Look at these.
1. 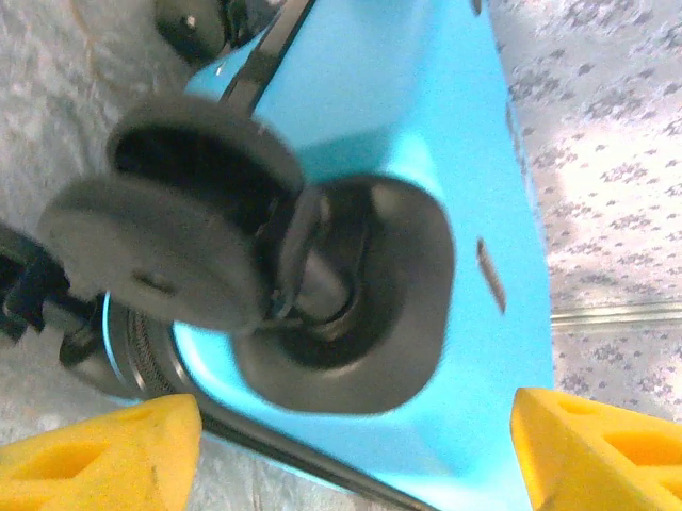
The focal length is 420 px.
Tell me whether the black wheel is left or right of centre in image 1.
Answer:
left
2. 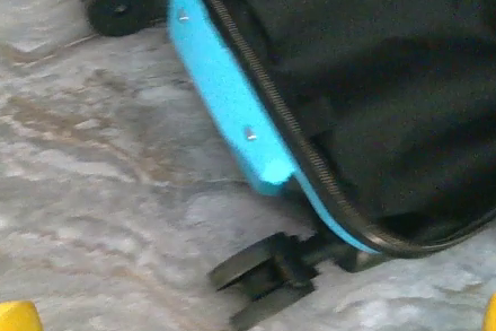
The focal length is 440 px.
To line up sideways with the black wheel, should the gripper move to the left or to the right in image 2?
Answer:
left
